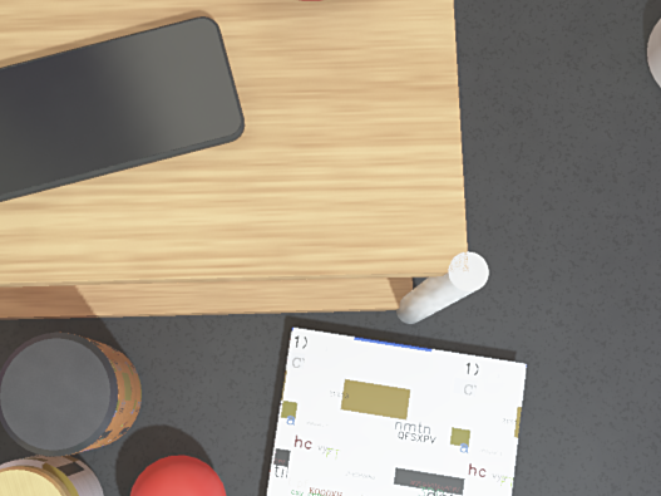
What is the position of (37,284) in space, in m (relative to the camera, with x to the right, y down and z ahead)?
(-0.152, 0.019, 0.468)

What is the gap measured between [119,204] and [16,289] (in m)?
0.211

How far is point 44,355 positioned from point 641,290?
16.56 inches

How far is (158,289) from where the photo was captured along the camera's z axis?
64.5 centimetres

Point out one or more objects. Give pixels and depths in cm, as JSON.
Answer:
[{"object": "phone", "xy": [99, 109], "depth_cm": 46.8}]

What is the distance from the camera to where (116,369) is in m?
0.554

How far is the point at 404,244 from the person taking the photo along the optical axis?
18.69 inches

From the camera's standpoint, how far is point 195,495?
0.585 meters

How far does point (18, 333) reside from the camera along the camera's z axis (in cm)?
65.0

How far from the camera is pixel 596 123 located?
2.303ft

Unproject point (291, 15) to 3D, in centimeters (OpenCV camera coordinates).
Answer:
(-2.1, -12.3, 49.1)

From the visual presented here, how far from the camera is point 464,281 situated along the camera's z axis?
473 millimetres

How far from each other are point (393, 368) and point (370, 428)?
44 mm

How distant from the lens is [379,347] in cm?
64.7
